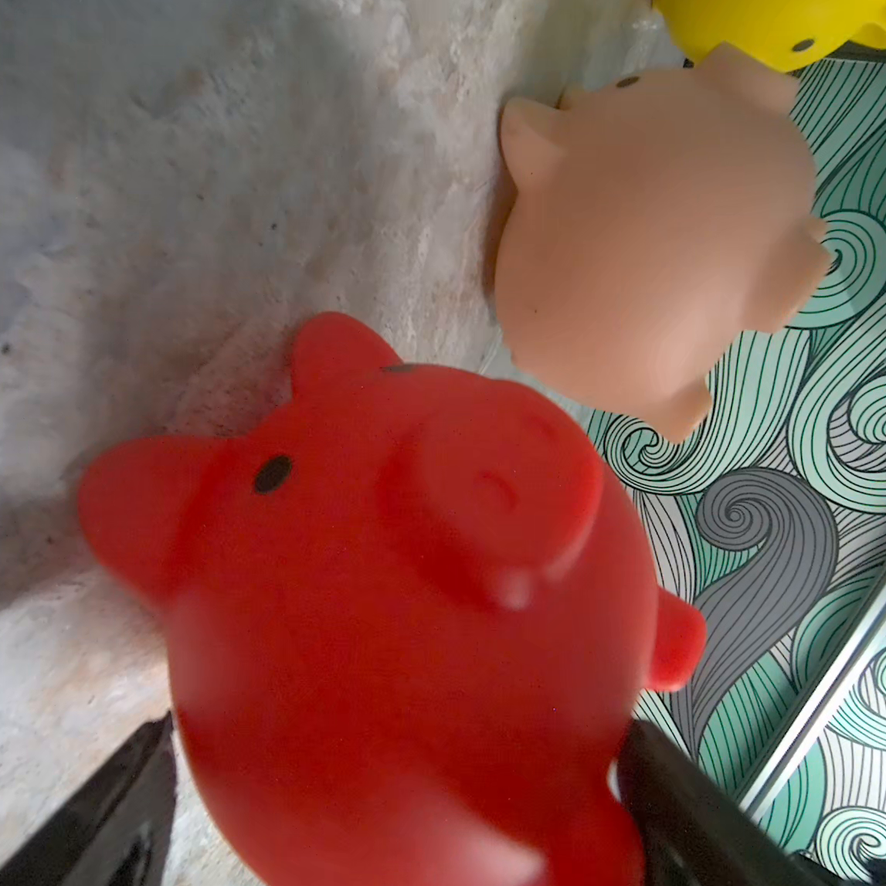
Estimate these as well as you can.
| L/R offset to the peach pig at pixel [643, 237] | 8.2 centimetres right |
| L/R offset to the yellow pig at pixel [782, 11] | 16.4 centimetres right |
| L/R offset to the red pig at pixel [403, 612] | 0.2 centimetres right |
| fingertips to the yellow pig at pixel [782, 11] along approach axis | 20.5 centimetres |
| end effector to the peach pig at pixel [643, 237] axial | 11.5 centimetres |
